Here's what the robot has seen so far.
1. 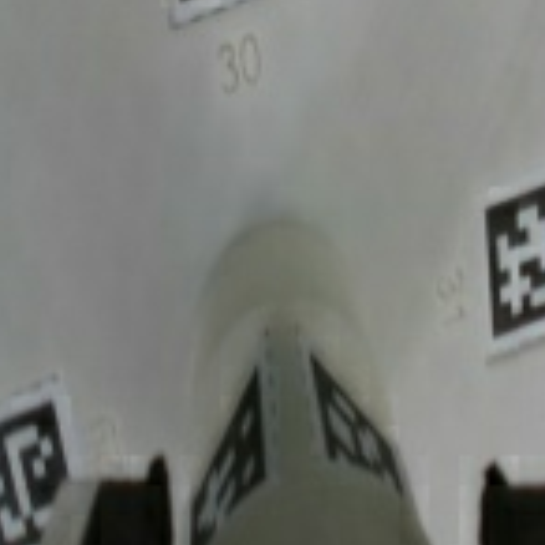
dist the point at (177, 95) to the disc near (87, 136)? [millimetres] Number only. 20
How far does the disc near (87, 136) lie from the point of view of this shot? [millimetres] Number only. 128
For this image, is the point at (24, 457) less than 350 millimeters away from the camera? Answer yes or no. Yes
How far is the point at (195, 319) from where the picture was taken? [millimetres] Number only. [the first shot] 139
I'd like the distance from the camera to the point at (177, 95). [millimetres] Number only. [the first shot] 128
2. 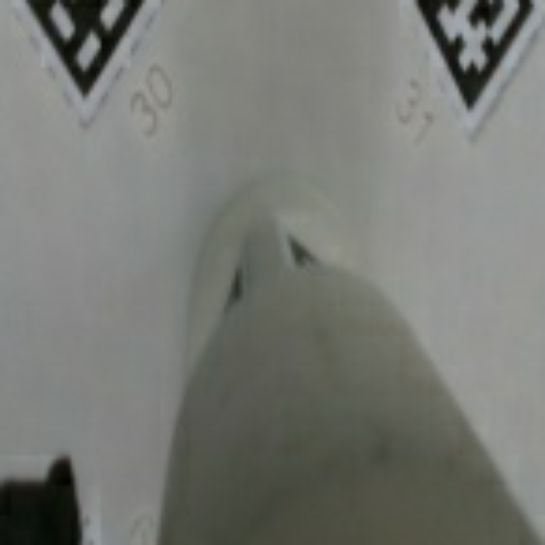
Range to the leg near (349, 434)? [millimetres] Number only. 53
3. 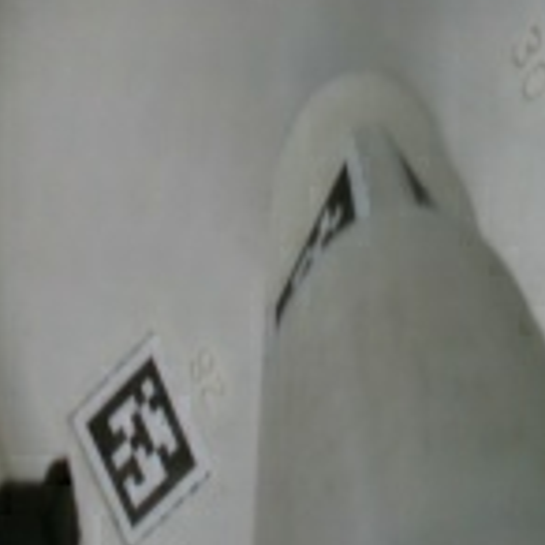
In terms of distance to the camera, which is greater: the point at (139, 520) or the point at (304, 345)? point at (139, 520)
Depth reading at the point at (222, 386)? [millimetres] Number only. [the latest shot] 151
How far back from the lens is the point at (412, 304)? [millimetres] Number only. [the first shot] 143
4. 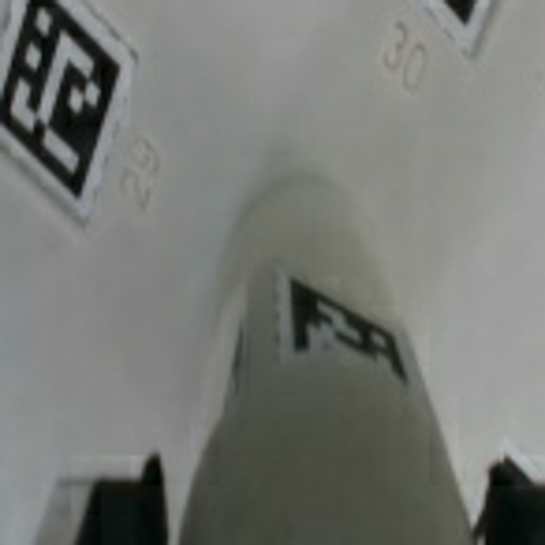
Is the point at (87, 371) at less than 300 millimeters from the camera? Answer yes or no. Yes
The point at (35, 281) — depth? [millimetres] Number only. 138
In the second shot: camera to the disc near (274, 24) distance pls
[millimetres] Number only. 131
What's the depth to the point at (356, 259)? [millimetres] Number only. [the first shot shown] 139
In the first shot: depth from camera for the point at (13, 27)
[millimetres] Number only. 122
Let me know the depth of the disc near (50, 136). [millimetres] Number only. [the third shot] 139
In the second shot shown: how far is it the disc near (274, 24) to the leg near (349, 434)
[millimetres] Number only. 88
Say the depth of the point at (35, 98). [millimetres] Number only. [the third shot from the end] 130
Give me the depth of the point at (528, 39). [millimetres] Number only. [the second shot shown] 136
